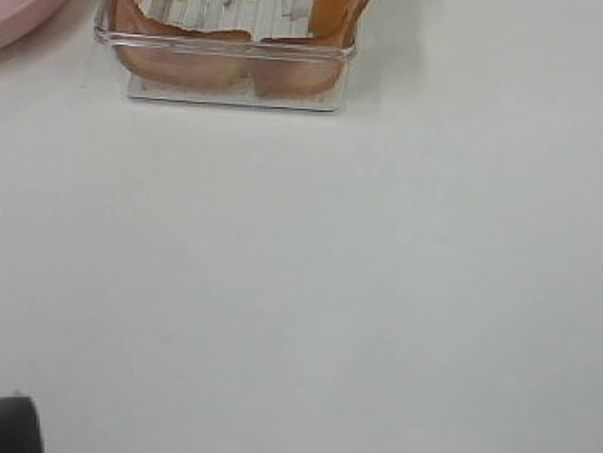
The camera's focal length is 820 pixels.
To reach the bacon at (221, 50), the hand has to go left.
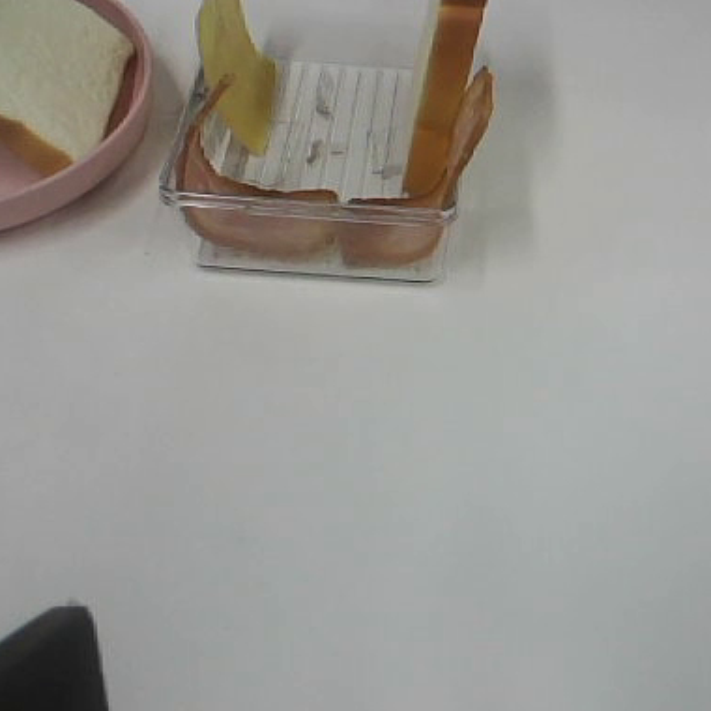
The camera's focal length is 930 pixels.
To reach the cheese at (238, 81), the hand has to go left.
